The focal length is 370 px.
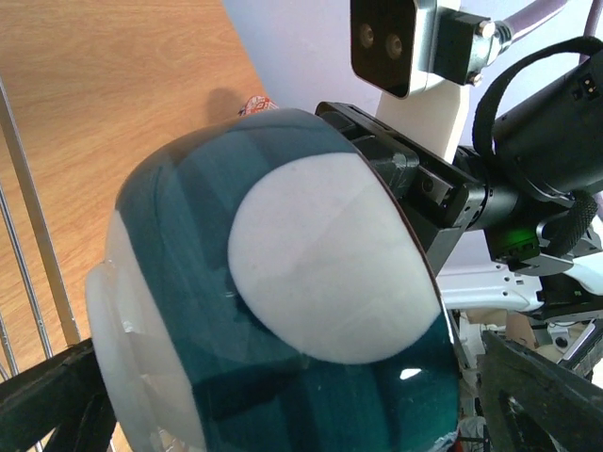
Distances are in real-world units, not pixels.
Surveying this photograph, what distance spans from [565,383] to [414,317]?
0.093 feet

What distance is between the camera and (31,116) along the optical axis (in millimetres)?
323

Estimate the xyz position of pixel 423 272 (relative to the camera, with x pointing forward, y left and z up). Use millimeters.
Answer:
(72, -24, -10)

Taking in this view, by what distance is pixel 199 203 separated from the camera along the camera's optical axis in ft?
0.24

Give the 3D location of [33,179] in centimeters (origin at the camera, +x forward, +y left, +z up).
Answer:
(31.2, 22.7, 3.8)

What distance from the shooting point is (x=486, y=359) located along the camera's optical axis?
89 mm

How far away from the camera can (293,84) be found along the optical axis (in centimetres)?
70.1

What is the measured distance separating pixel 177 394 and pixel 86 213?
0.33 meters

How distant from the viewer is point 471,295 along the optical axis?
45.8 cm

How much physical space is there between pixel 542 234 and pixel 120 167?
379mm

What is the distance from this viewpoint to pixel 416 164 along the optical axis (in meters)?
0.16

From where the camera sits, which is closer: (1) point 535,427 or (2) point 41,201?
(1) point 535,427

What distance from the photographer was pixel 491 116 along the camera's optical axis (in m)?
0.20

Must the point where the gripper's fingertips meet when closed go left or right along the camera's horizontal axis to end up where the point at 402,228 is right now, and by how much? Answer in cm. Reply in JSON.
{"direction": "right", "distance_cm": 2.0}

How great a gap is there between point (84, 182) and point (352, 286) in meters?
0.36

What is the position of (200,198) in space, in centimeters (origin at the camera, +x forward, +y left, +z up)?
(7.3, 1.9, 0.5)

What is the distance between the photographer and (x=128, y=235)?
7.3 cm

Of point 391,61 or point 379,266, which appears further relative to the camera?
point 391,61

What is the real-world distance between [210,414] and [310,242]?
0.116 feet

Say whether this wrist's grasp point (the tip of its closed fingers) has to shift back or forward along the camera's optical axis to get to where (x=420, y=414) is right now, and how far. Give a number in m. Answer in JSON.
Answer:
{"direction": "back", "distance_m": 0.024}

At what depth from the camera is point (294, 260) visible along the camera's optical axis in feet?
0.23

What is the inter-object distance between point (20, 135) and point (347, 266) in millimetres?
355

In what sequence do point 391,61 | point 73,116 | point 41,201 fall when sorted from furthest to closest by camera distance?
point 73,116, point 41,201, point 391,61

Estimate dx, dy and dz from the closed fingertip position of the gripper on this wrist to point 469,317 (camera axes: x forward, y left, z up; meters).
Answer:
(1.295, -0.648, -0.325)

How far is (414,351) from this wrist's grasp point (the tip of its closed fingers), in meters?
0.04

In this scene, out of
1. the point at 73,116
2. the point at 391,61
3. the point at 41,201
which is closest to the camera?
the point at 391,61

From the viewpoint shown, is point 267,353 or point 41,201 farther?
point 41,201
